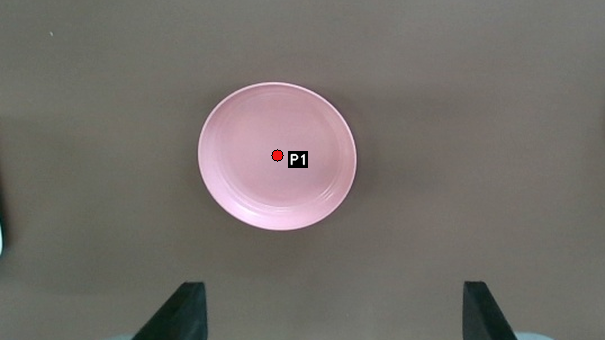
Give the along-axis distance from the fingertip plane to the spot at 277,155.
40.9 cm
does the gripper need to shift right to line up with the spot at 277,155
nope
